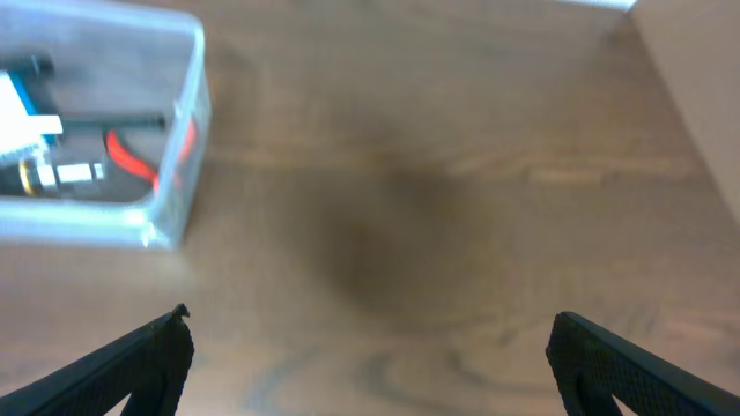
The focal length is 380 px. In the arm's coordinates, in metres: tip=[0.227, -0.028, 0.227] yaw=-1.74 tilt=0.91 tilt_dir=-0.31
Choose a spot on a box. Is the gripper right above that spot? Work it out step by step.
Box: pixel (124, 47)
Where the gripper would land: (317, 380)
Error right in the image ≈ -0.195 m
Error up in the image ≈ 0.267 m
Image right, in the arm's axes = (cos(yaw), sin(yaw)) = (cos(-1.74), sin(-1.74)) = (-0.168, -0.986)
Image up, in the arm's axes = (-sin(yaw), cos(yaw)) = (0.986, -0.168)
Move = error right × image right + error up × image up = -0.195 × (-0.168, -0.986) + 0.267 × (0.986, -0.168) = (0.296, 0.147) m
Goal = tip + move = (0.227, -0.028) + (0.296, 0.147) = (0.523, 0.119) m
Length of the move = √(0.296² + 0.147²) = 0.330 m
Lined up (within 0.02 m)? 0.330 ≥ 0.02, so no
